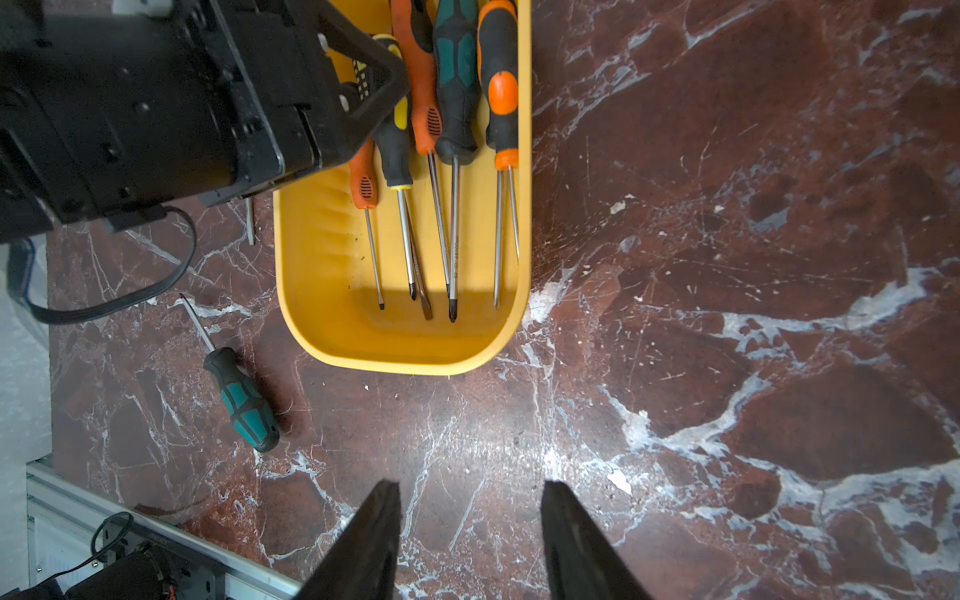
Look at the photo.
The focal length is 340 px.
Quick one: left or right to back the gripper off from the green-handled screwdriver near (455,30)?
right
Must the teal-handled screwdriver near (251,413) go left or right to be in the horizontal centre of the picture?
right
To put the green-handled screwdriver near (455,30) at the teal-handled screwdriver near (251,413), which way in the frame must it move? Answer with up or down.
down
